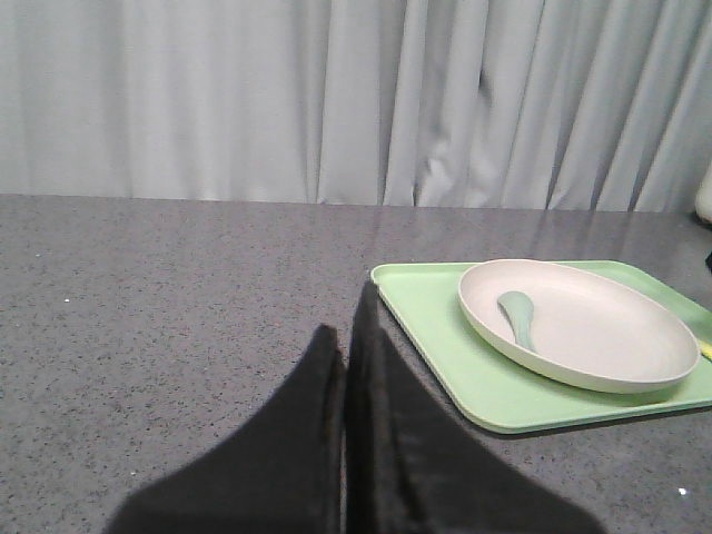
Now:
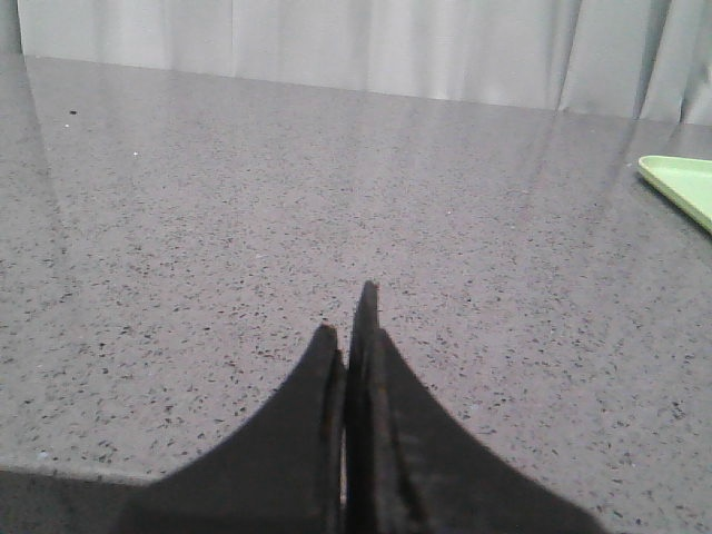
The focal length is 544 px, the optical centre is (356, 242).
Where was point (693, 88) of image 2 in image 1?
[421, 176]
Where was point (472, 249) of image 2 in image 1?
[225, 413]
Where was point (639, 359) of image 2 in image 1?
hidden
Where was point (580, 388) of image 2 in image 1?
out of view
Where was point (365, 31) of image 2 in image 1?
[124, 141]
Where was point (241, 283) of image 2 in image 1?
out of view
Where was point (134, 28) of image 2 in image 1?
out of view
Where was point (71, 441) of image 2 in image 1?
out of view
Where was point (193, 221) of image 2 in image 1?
out of view
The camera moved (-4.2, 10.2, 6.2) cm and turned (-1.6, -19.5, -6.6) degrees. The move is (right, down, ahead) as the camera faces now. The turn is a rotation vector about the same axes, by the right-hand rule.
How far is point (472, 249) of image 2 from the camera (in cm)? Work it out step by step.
Same point in image 1: (225, 413)
Lens distortion: small
Without the rotation = (225, 413) rotated by (1.6, 19.5, 6.6) degrees = (395, 387)
Disparity in y = 387 − 249 = 138 px
Pixels from centre = 387 − 242 = 145 px
Depth = (focal length × move down − pixels from centre × move ahead) ÷ disparity = (544 × 10.2 − 145 × 6.2) ÷ 138 = (5548.8 − 899) ÷ 138 = 4649.8 ÷ 138 = 33.7 cm
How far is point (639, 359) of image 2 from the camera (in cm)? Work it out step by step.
Same point in image 1: hidden, so can't triangulate
Estimated depth ≈ 25.2 cm
